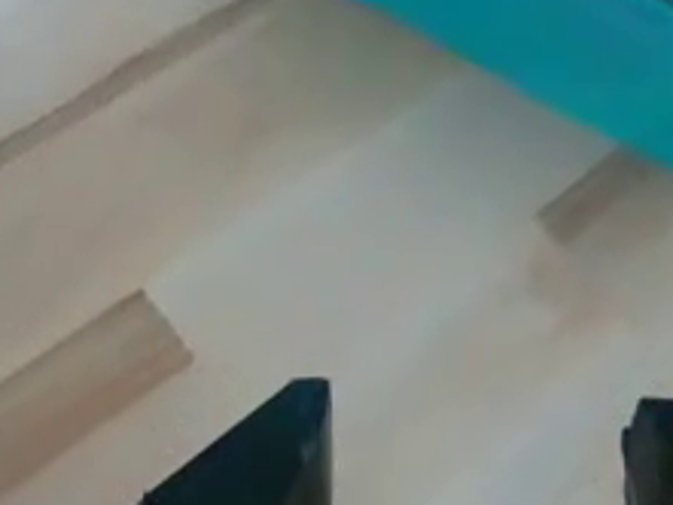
* **point (607, 260) depth (centimeters):** 26.7
* **camera-to-point (169, 50) distance (centimeters):** 26.2
* **more remote of point (169, 409) and point (345, 1):** point (345, 1)
* **point (86, 229) distance from lens (centimeters):** 24.6
* **depth reading for point (31, 287) (centimeters):** 24.0
